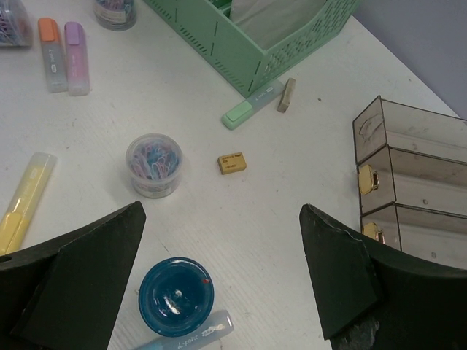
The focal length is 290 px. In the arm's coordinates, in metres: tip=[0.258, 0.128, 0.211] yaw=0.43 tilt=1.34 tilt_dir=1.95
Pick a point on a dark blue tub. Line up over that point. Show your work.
Dark blue tub: at (177, 295)
Spot straight below the gripper: (190, 266)
Gap right in the image ≈ -0.014 m
Gap up in the image ≈ -0.035 m
Image right, in the arm's axes = (cos(yaw), sin(yaw)) = (cos(0.43), sin(0.43)) = (0.909, 0.417)
Image up, in the arm's axes = (-sin(yaw), cos(yaw)) = (-0.417, 0.909)
Move = gap right * image right + gap up * image up = -0.014 * (0.909, 0.417) + (-0.035) * (-0.417, 0.909) = (0.002, -0.038) m
Target = tip + move = (0.258, 0.128) + (0.002, -0.038) = (0.260, 0.090) m
Distance to move = sqrt(0.002^2 + (-0.038)^2) = 0.038 m
Lined up to begin with (within 0.02 m)? 0.038 >= 0.02, so no
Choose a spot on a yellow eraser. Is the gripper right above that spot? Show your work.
Yellow eraser: at (231, 162)
Spot straight below the gripper: (190, 266)
Gap right in the image ≈ 0.042 m
Gap up in the image ≈ 0.127 m
Image right, in the arm's axes = (cos(yaw), sin(yaw)) = (cos(0.43), sin(0.43)) = (0.909, 0.417)
Image up, in the arm's axes = (-sin(yaw), cos(yaw)) = (-0.417, 0.909)
Move = gap right * image right + gap up * image up = 0.042 * (0.909, 0.417) + 0.127 * (-0.417, 0.909) = (-0.015, 0.133) m
Target = tip + move = (0.258, 0.128) + (-0.015, 0.133) = (0.243, 0.261) m
Distance to move = sqrt((-0.015)^2 + 0.133^2) = 0.134 m
Lined up (within 0.02 m)? 0.134 >= 0.02, so no
